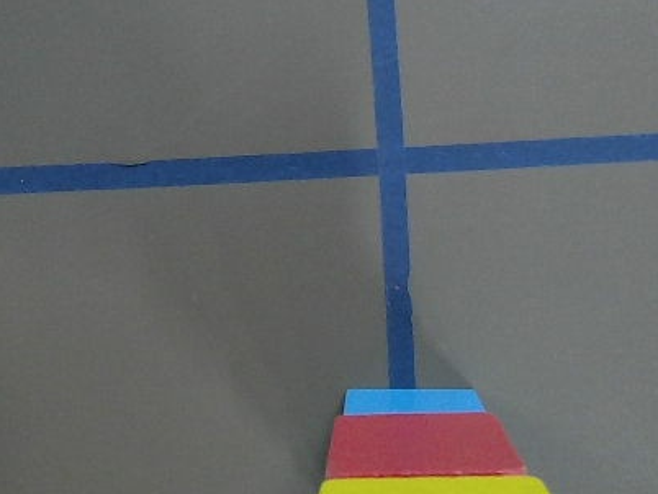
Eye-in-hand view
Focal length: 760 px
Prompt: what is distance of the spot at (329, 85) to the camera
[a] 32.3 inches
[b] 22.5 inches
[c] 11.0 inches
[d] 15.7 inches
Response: [c]

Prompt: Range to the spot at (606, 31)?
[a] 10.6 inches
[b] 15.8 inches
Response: [a]

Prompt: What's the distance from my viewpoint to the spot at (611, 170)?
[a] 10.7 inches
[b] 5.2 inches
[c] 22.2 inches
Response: [a]

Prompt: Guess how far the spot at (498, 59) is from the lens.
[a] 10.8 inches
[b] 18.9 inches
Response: [a]

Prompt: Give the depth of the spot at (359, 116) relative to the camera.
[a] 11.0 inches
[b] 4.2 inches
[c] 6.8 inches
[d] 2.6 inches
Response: [a]

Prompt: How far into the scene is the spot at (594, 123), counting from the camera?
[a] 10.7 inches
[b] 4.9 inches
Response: [a]

